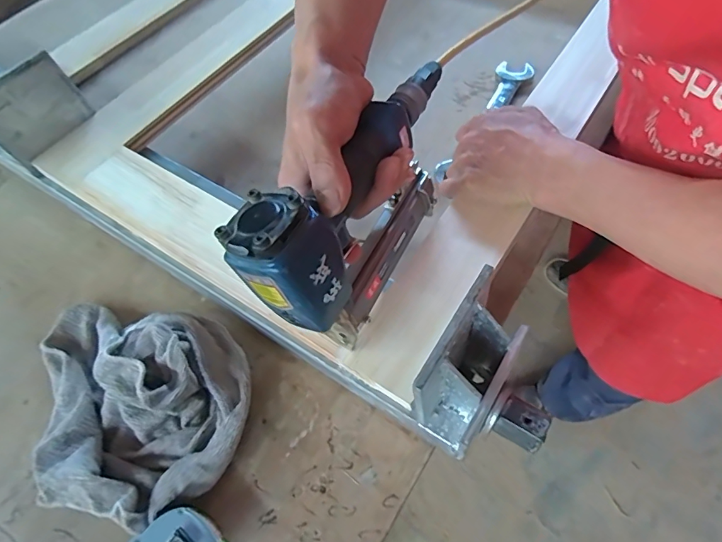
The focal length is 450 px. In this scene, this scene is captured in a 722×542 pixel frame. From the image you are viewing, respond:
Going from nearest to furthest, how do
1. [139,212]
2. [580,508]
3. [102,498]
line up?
[102,498]
[139,212]
[580,508]

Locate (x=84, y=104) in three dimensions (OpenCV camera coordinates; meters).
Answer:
(-0.312, -0.190, 0.550)

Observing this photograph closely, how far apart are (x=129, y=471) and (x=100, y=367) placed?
0.302ft

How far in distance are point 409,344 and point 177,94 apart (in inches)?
16.65

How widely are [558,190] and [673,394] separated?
1.343ft

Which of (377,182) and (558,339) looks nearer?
(377,182)

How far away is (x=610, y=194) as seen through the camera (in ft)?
1.05

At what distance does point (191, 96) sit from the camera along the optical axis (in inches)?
22.48

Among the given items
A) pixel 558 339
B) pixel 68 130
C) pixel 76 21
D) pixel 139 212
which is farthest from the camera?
pixel 558 339

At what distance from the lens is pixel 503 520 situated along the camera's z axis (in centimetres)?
102.2

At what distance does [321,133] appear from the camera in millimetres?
279

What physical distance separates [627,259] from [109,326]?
554 mm

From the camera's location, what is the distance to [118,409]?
42.5cm

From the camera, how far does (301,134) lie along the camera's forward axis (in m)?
0.28

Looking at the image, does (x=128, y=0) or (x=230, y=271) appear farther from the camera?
(x=128, y=0)

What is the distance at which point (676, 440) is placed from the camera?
39.03 inches

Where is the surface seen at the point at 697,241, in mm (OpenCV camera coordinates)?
(216, -19, 267)

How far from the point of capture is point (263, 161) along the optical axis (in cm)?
60.5

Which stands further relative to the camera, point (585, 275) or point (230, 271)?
point (585, 275)

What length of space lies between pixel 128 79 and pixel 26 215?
0.27m

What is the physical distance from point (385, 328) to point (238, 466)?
0.592 feet

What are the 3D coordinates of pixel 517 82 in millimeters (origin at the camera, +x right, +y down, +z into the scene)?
(215, -257, 596)

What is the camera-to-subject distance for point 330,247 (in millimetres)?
283
